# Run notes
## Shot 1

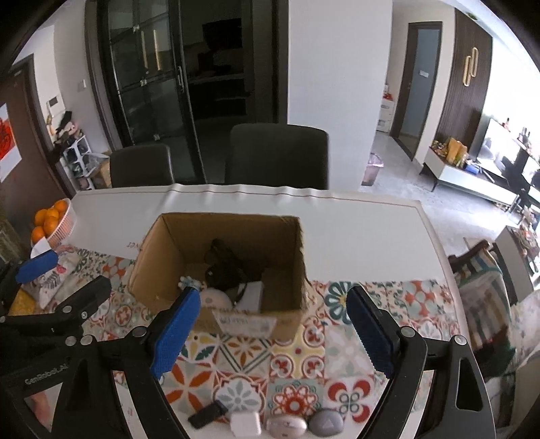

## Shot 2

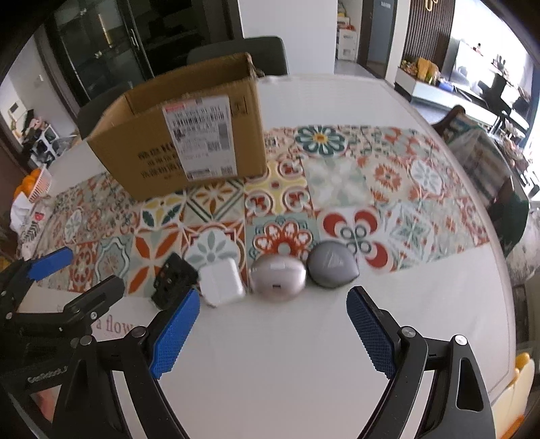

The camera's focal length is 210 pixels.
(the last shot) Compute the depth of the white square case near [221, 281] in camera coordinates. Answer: 21.0 cm
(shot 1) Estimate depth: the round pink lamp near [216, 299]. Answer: 33.7 cm
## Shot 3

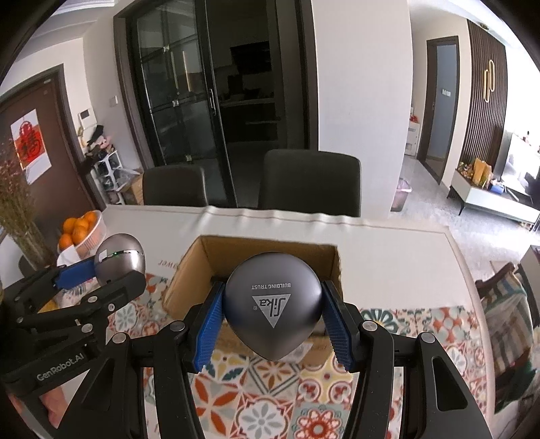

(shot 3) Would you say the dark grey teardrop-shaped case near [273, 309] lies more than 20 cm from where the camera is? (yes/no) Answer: No
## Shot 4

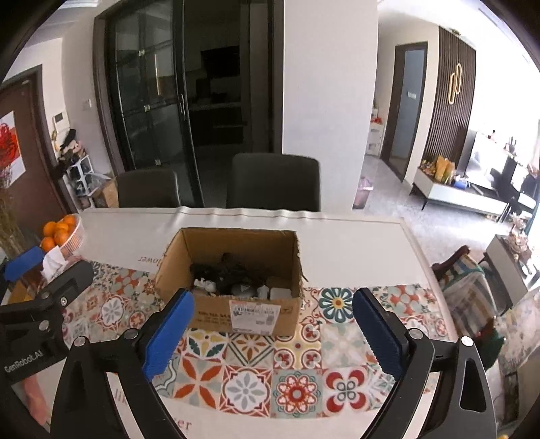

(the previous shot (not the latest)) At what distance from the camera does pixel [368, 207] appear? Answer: 150.1 cm
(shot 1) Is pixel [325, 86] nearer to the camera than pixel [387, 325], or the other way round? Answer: Pixel [387, 325]
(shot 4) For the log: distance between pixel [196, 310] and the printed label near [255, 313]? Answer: 10.2 cm
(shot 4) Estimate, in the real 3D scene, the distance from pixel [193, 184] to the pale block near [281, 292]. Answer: 161.2 cm
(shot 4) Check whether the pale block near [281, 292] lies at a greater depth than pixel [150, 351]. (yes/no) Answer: Yes
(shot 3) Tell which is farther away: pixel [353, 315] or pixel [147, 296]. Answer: Pixel [147, 296]
